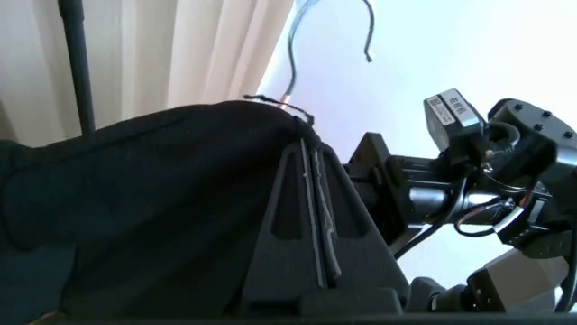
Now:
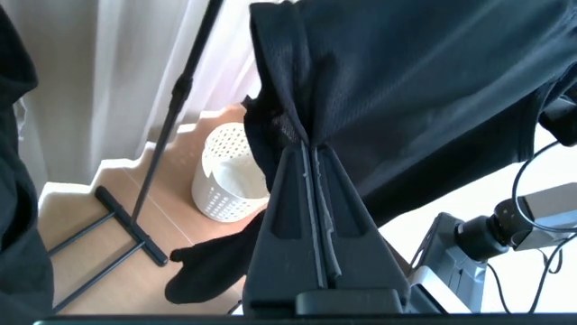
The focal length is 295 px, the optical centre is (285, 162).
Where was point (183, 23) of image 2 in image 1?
[122, 98]
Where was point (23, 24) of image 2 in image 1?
out of view
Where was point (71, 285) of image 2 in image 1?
out of view
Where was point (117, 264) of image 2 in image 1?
out of view
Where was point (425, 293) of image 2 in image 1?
out of view
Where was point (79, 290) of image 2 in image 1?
out of view
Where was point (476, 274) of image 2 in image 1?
out of view
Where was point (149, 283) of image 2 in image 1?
out of view
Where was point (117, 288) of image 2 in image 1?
out of view
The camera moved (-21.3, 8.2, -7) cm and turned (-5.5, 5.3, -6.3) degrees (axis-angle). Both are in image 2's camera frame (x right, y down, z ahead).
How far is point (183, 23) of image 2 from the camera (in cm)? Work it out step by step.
Same point in image 1: (122, 98)
Lens distortion: small
With the camera's turn undone = (122, 98) rotated by (5.5, -5.3, 6.3) degrees = (89, 42)
Disparity in x = 89 - 183 = -94 px
Pixels from centre = 89 - 285 = -196 px
Depth = (focal length * move right - pixels from centre * move ahead) / disparity = (295 * (-21.3) - (-196) * (-7)) / (-94) = (-6283.5 - 1372) / (-94) = -7655.5 / (-94) = 81.4 cm
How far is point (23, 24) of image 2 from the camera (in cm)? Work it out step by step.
Same point in image 1: out of view, so can't triangulate
Depth by eye ~ 53.9 cm
